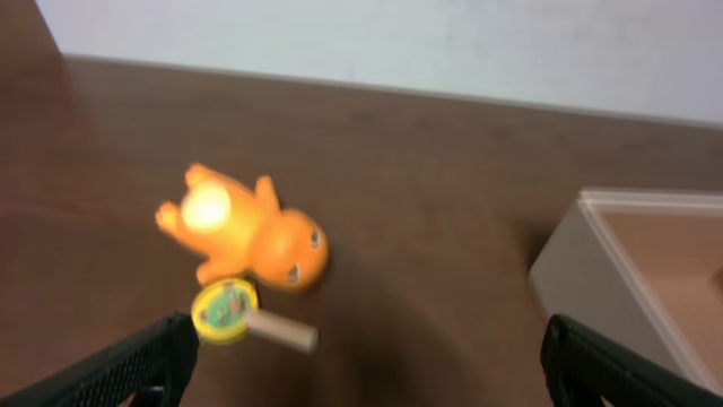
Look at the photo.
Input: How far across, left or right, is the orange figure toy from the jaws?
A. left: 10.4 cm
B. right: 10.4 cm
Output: A.
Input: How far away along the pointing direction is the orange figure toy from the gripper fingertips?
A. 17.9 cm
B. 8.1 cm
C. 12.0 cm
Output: A.
